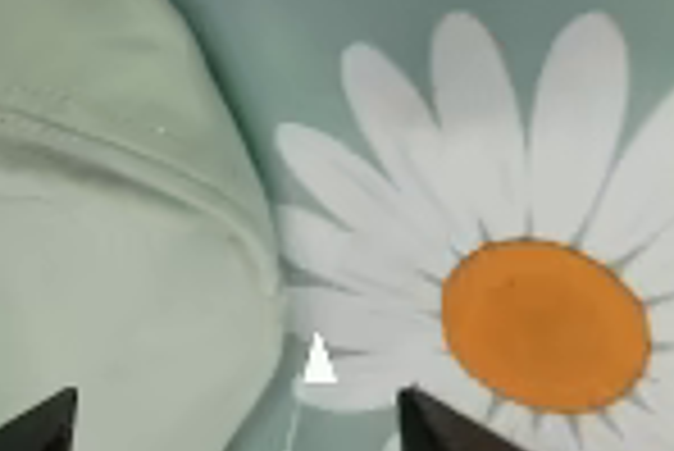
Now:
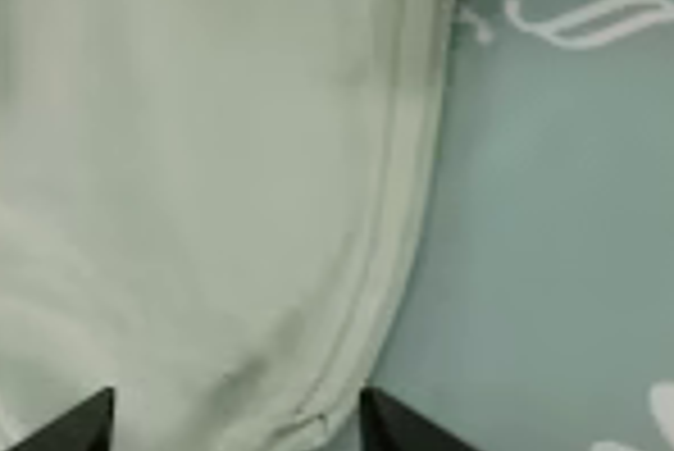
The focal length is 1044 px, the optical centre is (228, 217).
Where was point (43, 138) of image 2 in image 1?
out of view
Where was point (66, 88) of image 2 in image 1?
out of view
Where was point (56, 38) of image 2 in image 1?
out of view
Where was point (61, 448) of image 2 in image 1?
on the gripper
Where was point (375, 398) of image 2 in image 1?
on the gripper
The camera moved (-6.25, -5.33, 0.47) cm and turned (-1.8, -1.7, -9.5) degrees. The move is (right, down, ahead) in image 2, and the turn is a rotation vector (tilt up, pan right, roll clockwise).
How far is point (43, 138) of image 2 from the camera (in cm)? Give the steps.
Match in image 1: out of view, so can't triangulate
Estimated depth ≈ 27.4 cm
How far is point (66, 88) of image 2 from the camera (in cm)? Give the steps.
Match in image 1: out of view, so can't triangulate
Estimated depth ≈ 26.1 cm
